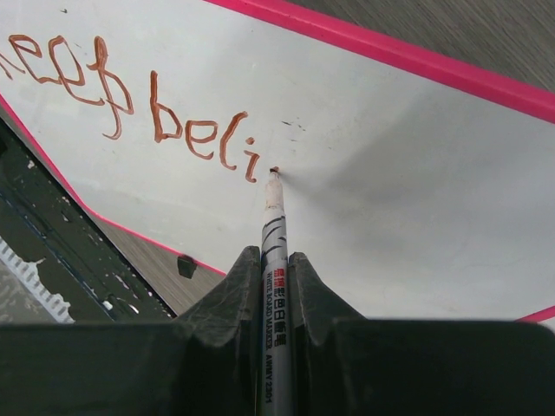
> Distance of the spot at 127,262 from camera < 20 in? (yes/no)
yes
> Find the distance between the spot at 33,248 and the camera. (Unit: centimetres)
roughly 43.6 cm
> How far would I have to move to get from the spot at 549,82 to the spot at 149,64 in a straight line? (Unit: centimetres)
roughly 30.5 cm
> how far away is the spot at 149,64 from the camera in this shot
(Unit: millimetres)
roughly 158 mm
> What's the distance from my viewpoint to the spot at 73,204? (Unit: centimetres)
roughly 41.6 cm
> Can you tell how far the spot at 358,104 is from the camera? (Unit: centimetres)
roughly 13.1 cm
